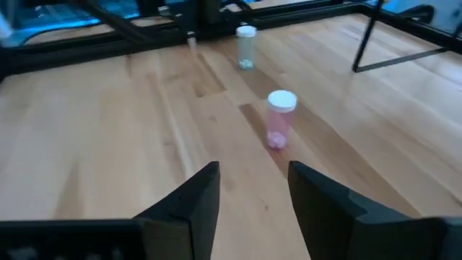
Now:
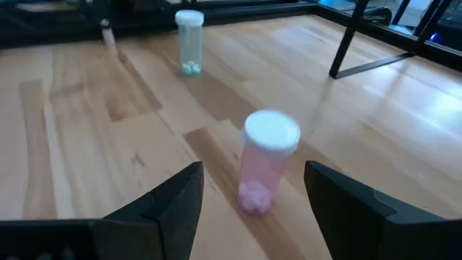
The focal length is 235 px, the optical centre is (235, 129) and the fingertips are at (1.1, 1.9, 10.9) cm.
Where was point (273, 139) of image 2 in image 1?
[282, 104]
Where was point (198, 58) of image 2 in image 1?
[250, 57]
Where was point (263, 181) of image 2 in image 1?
[280, 131]
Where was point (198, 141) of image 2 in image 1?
[246, 110]
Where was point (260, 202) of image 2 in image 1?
[278, 142]
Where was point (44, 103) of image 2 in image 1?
[159, 86]
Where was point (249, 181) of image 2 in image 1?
[273, 131]
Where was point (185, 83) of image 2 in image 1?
[241, 74]
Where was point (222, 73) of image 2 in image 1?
[267, 67]
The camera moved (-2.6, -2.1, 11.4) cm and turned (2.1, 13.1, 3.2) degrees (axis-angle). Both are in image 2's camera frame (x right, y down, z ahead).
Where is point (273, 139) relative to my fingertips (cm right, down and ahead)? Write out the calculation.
In image 1: (282, 104)
Lens distortion: small
Corrected for the turn = (282, 104) rotated by (-2.1, -13.1, -3.2) degrees = (226, 112)
Parallax in x = 226 − 273 = -47 px
Pixels from centre = 226 − 235 = -9 px
Depth = (focal length × move right − pixels from centre × move ahead) ÷ parallax = (235 × (-2.6) − (-9) × 11.4) ÷ (-47) = (-611 − (-102.6)) ÷ (-47) = -508.4 ÷ (-47) = 10.8 cm
Right of the camera = (x − centre x) × depth ÷ focal length = (273 − 235) × 10.8 ÷ 235 = 1.7 cm
Down from the camera = (y − centre y) × depth ÷ focal length = (139 − 129) × 10.8 ÷ 235 = 0.5 cm
Offset = (right, down, depth) − fingertips = (1.7, 0.5, 10.8) − (1.1, 1.9, 10.9) = (0.6, -1.4, -0.1) cm
Between the fingers? maybe
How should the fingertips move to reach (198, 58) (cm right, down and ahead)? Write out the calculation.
In image 1: (250, 57)
Lens distortion: small
Corrected for the turn = (250, 57) rotated by (-2.1, -13.1, -3.2) degrees = (192, 66)
Parallax in y = 66 − 58 = 8 px, too small to triangulate
Depth ≈ 25.6 cm
Right of the camera = (x − centre x) × depth ÷ focal length = (198 − 235) × 25.6 ÷ 235 = -4.0 cm
Down from the camera = (y − centre y) × depth ÷ focal length = (58 − 129) × 25.6 ÷ 235 = -7.7 cm
Offset = (right, down, depth) − fingertips = (-4.0, -7.7, 25.6) − (1.1, 1.9, 10.9) = (-5.1, -9.6, 14.7) cm
Between the fingers? no
